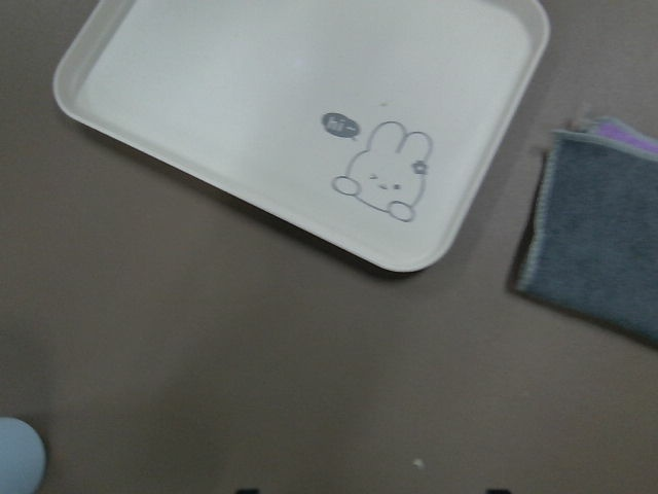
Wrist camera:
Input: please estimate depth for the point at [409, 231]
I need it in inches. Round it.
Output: ~12 inches
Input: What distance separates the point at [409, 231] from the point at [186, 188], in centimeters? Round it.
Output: ~16 centimeters
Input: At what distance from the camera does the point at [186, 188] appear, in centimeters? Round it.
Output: ~33 centimeters
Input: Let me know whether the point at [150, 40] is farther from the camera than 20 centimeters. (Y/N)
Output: Y
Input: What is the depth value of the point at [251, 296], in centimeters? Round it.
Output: ~32 centimeters
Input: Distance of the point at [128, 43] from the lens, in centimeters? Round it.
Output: ~36 centimeters
